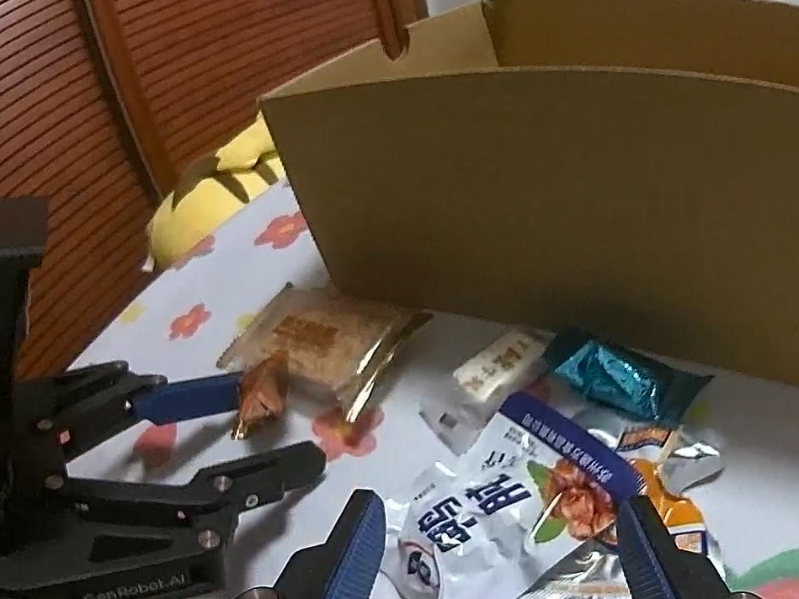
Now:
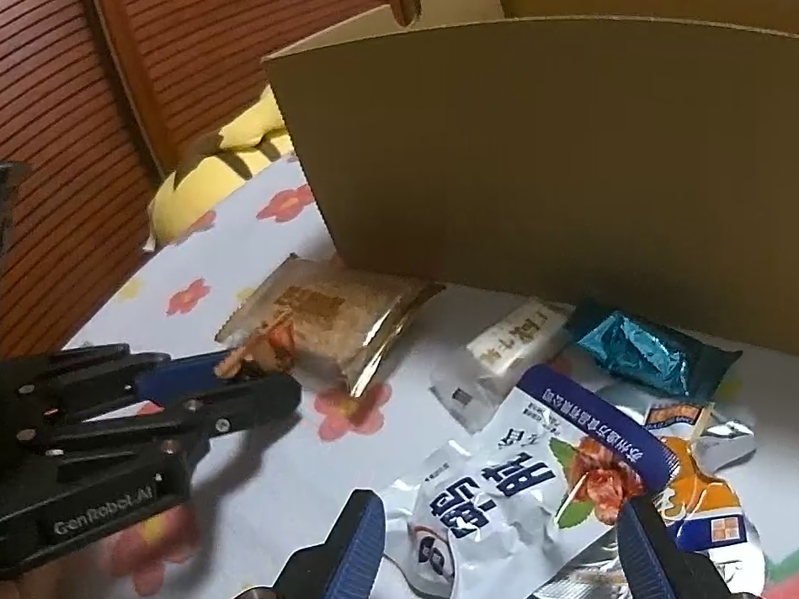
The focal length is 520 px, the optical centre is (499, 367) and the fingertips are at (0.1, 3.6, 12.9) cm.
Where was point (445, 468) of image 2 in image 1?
[432, 488]
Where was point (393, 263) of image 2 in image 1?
[384, 291]
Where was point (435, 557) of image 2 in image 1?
[422, 569]
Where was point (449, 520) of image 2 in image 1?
[434, 536]
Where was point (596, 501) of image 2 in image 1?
[569, 519]
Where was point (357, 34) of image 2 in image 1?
[349, 78]
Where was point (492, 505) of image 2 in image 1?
[473, 522]
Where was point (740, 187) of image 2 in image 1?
[705, 224]
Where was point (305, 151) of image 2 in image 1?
[299, 190]
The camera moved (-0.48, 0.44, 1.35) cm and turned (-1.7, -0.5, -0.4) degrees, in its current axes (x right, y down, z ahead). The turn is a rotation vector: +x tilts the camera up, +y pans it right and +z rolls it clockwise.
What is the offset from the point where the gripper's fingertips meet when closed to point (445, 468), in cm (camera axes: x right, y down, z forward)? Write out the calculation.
In image 1: (432, 488)
Lens distortion: small
Without the rotation = (432, 488) rotated by (1.7, 0.5, 0.4) degrees = (436, 471)
Disparity in x = 436 - 445 = -9 px, too small to triangulate
Estimated depth ≈ 16.5 cm
Right of the camera = (x - centre x) × depth / focal length = (445 - 499) × 16.5 / 520 = -1.7 cm
Down from the camera = (y - centre y) × depth / focal length = (468 - 367) × 16.5 / 520 = 3.2 cm
Offset = (right, down, depth) - fingertips = (-1.7, 3.2, 16.5) - (0.1, 3.6, 12.9) = (-1.8, -0.4, 3.6) cm
If I closed now, would that point be between the fingertips? no
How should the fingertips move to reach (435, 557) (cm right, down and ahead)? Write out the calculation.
In image 1: (422, 569)
Lens distortion: small
Without the rotation = (422, 569) rotated by (1.7, 0.5, 0.4) degrees = (426, 551)
Disparity in x = 426 - 435 = -9 px, too small to triangulate
Estimated depth ≈ 14.0 cm
Right of the camera ≈ -1.8 cm
Down from the camera ≈ 5.4 cm
Offset = (right, down, depth) - fingertips = (-1.8, 5.4, 14.0) - (0.1, 3.6, 12.9) = (-1.9, 1.8, 1.1) cm
If I closed now, would that point be between the fingertips? no
